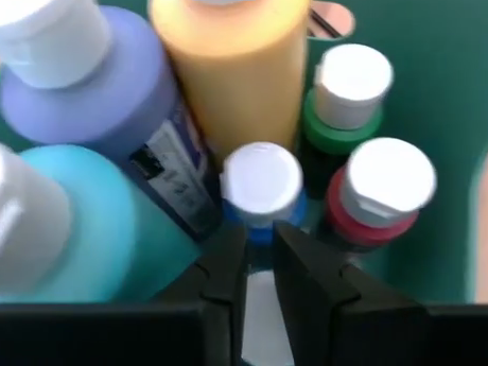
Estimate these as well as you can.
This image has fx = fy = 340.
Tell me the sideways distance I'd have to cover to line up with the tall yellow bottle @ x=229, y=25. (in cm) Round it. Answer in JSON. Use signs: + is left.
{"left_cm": 1}
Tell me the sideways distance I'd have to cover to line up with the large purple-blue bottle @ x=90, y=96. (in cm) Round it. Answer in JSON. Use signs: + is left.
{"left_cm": 5}
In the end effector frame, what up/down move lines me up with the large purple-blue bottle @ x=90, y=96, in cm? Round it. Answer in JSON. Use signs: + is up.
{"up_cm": 4}
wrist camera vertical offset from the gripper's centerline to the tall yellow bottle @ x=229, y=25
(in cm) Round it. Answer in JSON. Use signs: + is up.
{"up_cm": 6}
